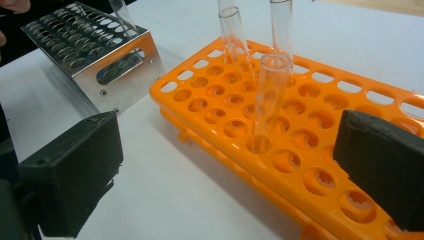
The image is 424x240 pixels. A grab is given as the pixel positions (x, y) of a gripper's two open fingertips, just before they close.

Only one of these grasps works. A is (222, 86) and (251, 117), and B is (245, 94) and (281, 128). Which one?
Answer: B

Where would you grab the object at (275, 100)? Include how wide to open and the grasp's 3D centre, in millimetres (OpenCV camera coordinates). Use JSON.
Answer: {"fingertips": [[239, 105], [305, 105]], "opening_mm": 39, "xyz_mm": [36, -9, 130]}

